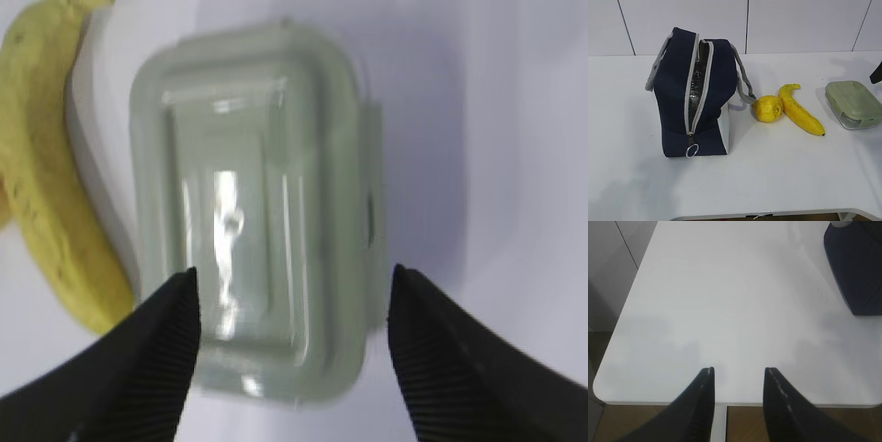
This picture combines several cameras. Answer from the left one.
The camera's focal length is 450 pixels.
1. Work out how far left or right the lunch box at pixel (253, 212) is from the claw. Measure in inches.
left by 0.6in
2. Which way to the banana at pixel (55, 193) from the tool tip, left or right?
left
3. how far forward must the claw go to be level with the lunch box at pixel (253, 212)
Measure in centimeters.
6.0cm
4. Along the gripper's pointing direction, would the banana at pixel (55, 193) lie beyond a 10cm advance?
yes
